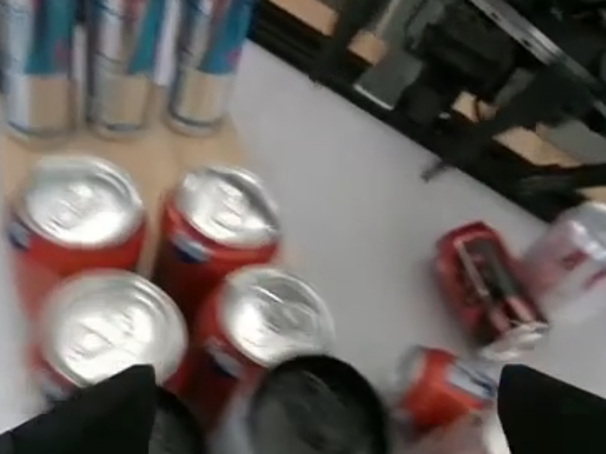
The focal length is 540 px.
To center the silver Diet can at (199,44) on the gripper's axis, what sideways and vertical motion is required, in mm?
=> 66 millimetres to the left, 92 millimetres up
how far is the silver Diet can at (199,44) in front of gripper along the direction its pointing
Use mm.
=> approximately 336 millimetres
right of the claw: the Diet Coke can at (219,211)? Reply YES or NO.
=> NO
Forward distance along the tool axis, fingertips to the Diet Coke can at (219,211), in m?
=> approximately 0.162 metres
